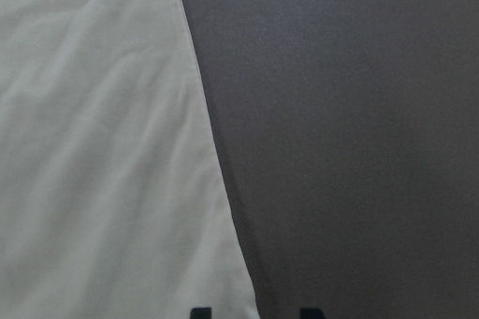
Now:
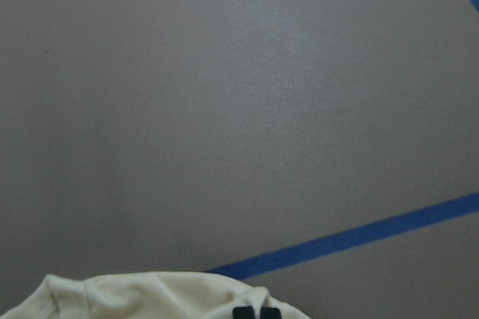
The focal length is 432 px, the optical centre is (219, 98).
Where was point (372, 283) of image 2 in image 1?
out of view
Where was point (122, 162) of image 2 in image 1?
out of view
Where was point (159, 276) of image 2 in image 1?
out of view
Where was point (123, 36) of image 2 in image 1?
out of view
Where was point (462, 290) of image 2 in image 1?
out of view
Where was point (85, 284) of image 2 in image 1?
out of view
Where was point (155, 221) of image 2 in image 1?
out of view
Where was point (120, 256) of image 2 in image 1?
out of view
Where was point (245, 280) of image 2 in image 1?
out of view
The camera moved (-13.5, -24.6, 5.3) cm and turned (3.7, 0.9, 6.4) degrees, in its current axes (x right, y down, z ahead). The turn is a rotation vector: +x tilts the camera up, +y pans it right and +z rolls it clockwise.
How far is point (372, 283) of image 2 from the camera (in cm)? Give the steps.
In image 1: out of view, so can't triangulate
Depth ~ 24.0 cm
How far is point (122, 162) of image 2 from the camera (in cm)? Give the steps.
In image 1: out of view, so can't triangulate
Depth ~ 28.4 cm
